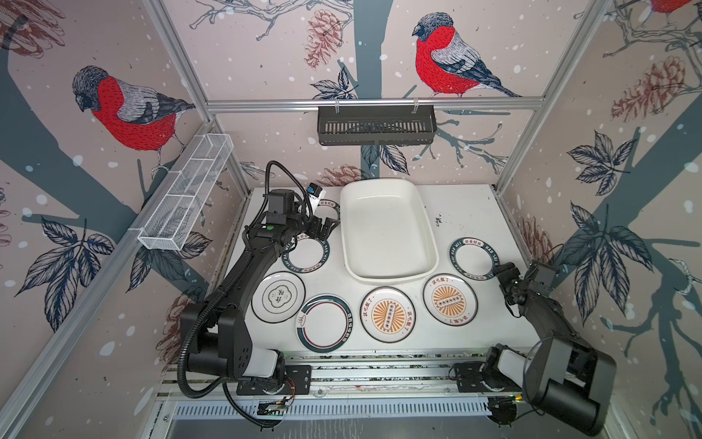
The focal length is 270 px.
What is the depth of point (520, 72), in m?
0.886
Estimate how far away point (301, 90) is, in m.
0.930
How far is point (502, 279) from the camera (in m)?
0.802
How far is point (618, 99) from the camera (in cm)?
66.8
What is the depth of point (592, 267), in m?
0.759
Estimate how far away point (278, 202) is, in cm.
64.0
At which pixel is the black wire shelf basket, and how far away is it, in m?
(338, 125), 0.956 m
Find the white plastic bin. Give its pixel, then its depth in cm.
(388, 235), 105.9 cm
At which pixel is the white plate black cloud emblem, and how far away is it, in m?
(278, 297), 0.905 m
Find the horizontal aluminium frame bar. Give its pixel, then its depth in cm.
(519, 103), 94.9 cm
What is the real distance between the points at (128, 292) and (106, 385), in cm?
19.9
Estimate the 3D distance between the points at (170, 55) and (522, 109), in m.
1.176
